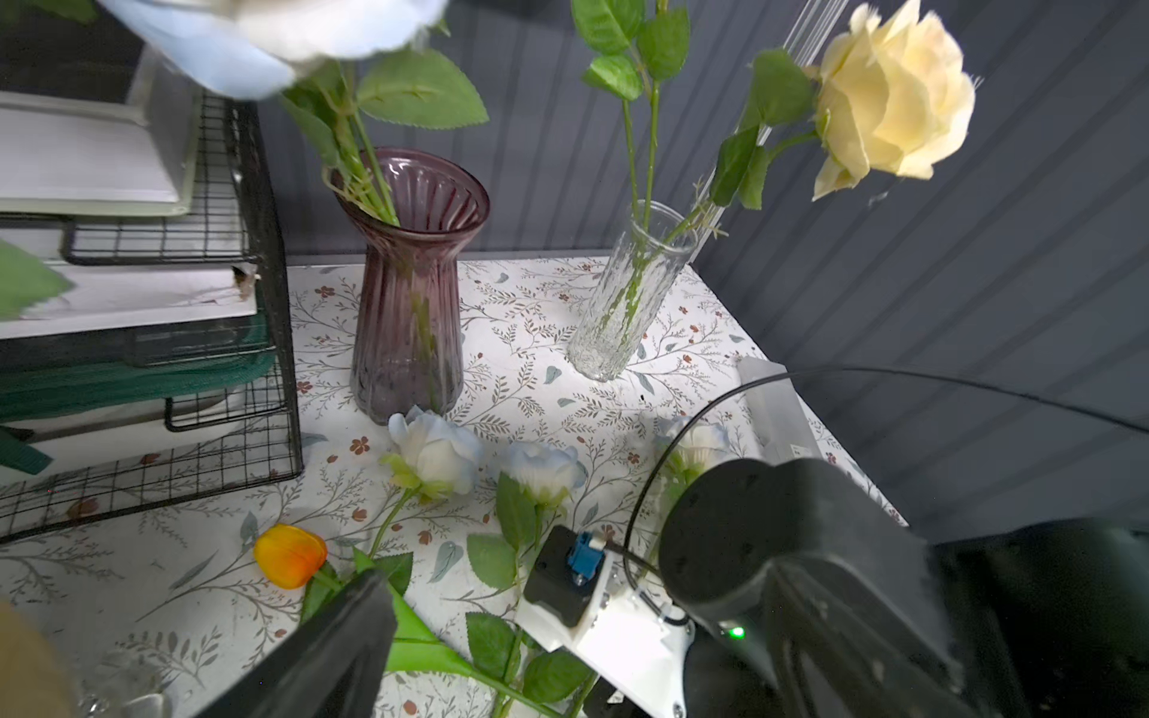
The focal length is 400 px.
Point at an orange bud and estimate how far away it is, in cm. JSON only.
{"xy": [288, 556], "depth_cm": 27.5}
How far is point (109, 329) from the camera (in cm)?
22.4
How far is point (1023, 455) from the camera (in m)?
0.463
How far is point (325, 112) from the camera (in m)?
0.172
